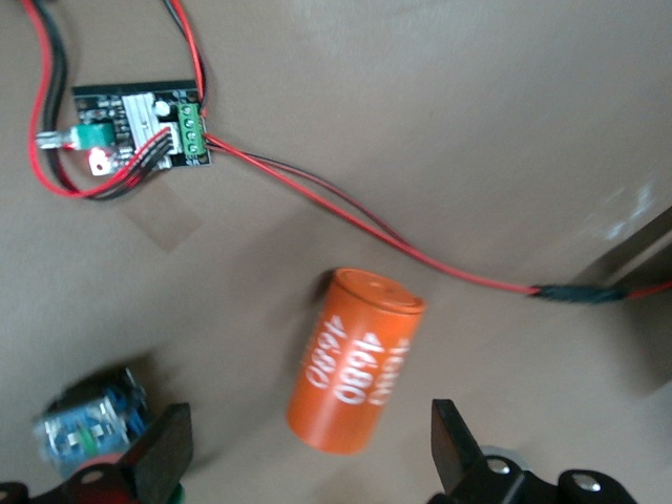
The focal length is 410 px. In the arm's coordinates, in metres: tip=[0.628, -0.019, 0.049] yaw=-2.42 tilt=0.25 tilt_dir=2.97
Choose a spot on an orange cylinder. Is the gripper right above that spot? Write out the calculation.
Orange cylinder: pixel (357, 361)
Where the gripper would land: (307, 375)
Gap right in the picture ≈ 0.021 m
Gap up in the picture ≈ 0.009 m
Picture right, in the arm's axes = (cos(yaw), sin(yaw)) = (cos(-2.42), sin(-2.42)) = (-0.751, -0.661)
Picture up, in the arm's axes = (-sin(yaw), cos(yaw)) = (0.661, -0.751)
Move = gap right × picture right + gap up × picture up = 0.021 × (-0.751, -0.661) + 0.009 × (0.661, -0.751) = (-0.010, -0.021) m
Target = tip + move = (0.628, -0.019) + (-0.010, -0.021) = (0.618, -0.040) m
Length of the move = √((-0.010)² + (-0.021)²) = 0.023 m
Lined up (within 0.02 m)? 0.023 ≥ 0.02, so no
